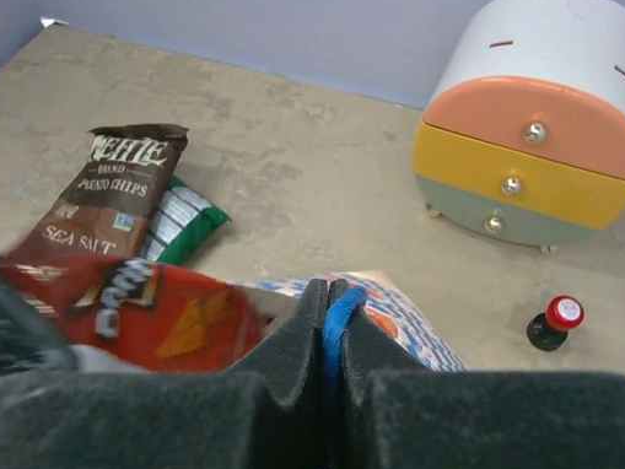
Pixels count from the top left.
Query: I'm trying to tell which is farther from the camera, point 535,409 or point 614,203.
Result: point 614,203
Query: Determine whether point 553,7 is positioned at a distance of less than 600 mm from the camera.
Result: yes
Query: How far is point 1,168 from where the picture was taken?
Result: roughly 740 mm
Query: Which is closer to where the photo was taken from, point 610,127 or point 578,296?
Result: point 610,127
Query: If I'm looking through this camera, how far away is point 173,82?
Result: roughly 823 mm
